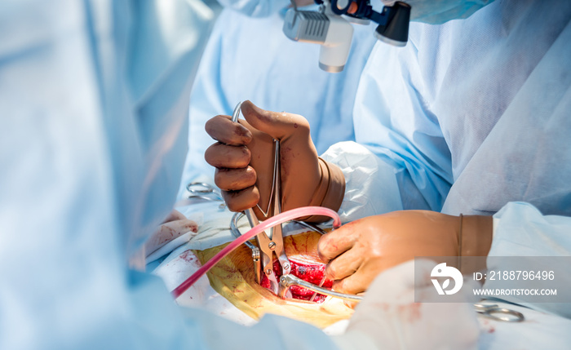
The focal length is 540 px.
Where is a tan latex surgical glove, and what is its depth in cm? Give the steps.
Pixel: (397, 243)
Opposite edges: (322, 258), (490, 225)
Apparent size = √((490 − 322)² + (258 − 225)²) = 171 px
Real size ≈ 16.3 cm
Depth = focal length × real size / apparent size = 540 × 16.3 / 171 = 51.5 cm
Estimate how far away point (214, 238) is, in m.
0.564
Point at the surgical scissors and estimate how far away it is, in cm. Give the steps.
Pixel: (274, 232)
Opposite edges: (240, 102), (276, 293)
Apparent size = √((276 − 240)² + (293 − 102)²) = 194 px
Real size ≈ 19.5 cm
Depth = focal length × real size / apparent size = 540 × 19.5 / 194 = 54.3 cm
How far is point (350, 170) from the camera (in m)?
0.692
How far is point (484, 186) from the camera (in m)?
0.583
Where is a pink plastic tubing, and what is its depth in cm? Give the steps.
Pixel: (254, 232)
Opposite edges: (171, 293), (328, 208)
Apparent size = √((328 − 171)² + (293 − 208)²) = 179 px
Real size ≈ 15.7 cm
Depth = focal length × real size / apparent size = 540 × 15.7 / 179 = 47.4 cm
